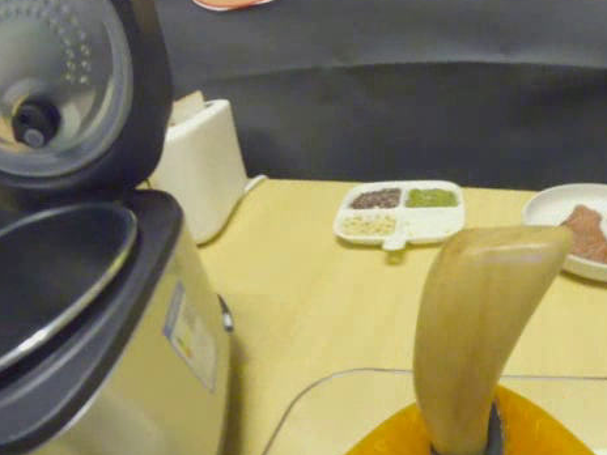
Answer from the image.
Which one is more in the foreground, the spot at (x=277, y=364) or the spot at (x=416, y=217)?
=> spot at (x=277, y=364)
Which one is more in the foreground, the spot at (x=139, y=283) or the spot at (x=387, y=49)?
=> spot at (x=139, y=283)
Which one is more in the foreground, the spot at (x=232, y=165) or the spot at (x=141, y=323)?
=> spot at (x=141, y=323)
Check whether the distance from the camera to the spot at (x=399, y=331) is below 60 centimetres.
=> Yes
